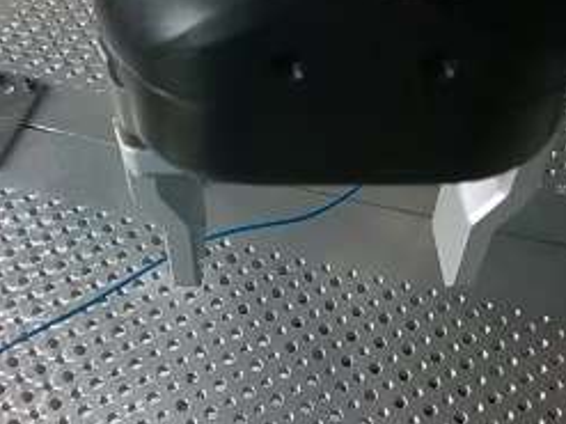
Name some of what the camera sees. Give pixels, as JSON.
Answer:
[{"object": "cable", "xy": [40, 328]}]

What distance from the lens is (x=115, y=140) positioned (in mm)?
584

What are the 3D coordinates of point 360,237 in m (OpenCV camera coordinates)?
(0.060, 0.020, 0.538)

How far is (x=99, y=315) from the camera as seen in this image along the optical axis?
1.605 feet

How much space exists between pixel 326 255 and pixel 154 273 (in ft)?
0.42

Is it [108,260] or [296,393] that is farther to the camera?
[108,260]

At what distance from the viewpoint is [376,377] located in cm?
47.1

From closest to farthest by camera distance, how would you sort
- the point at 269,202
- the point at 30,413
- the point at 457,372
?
the point at 30,413 < the point at 457,372 < the point at 269,202

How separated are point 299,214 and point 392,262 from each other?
8.2 centimetres

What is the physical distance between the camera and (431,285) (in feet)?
1.69

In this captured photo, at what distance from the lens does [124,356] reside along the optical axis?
1.548 ft

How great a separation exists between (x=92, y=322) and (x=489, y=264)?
295 millimetres

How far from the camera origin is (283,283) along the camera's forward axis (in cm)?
51.1

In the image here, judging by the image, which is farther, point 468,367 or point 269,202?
point 269,202

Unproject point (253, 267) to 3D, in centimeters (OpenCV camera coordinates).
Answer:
(-2.2, 4.1, 51.8)

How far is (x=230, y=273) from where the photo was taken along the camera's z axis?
0.51 meters

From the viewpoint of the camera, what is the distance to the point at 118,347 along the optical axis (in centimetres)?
47.6

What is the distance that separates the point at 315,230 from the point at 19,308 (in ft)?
0.74
